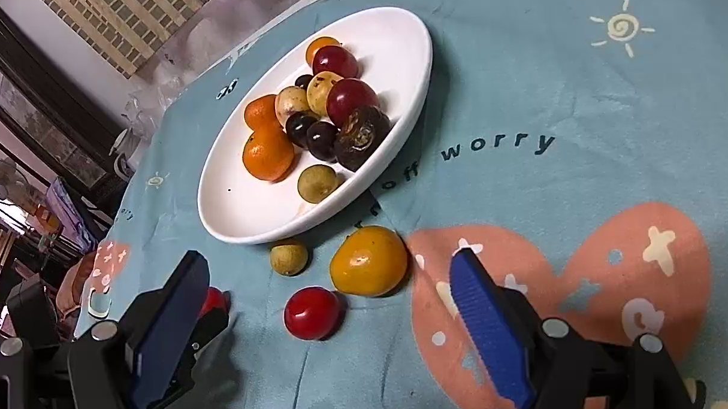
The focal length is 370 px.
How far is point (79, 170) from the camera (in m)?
1.600
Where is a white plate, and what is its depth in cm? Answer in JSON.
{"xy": [241, 208], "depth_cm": 32.6}
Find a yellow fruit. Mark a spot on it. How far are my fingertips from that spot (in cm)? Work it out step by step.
Where the fingertips would meet: pixel (335, 259), depth ≈ 12.9 cm
Yellow fruit: pixel (371, 259), depth ≈ 18.0 cm
Forward = object depth − fingertip depth = 18.0 − 12.9 = 5.1 cm
Right of the fingertips ≈ 1.9 cm
Down from the fingertips ≈ 1.4 cm
Straight-line distance = √(forward² + right² + down²) = √(5.1² + 1.9² + 1.4²) = 5.6 cm
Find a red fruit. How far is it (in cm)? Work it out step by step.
Location: (348, 94)
Edge pixels: (327, 111), (370, 88)
Size in the image = √((370 − 327)² + (111 − 88)²) = 49 px
Real size ≈ 3.6 cm
Distance from the camera = focal length × real size / size in the image = 370 × 3.6 / 49 = 27.2 cm
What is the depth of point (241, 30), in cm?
119.7
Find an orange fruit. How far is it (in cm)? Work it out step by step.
Location: (268, 151)
Edge pixels: (252, 132), (282, 176)
Size in the image = √((282 − 252)² + (176 − 132)²) = 53 px
Real size ≈ 4.4 cm
Distance from the camera = focal length × real size / size in the image = 370 × 4.4 / 53 = 30.7 cm
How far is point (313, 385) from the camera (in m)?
0.179
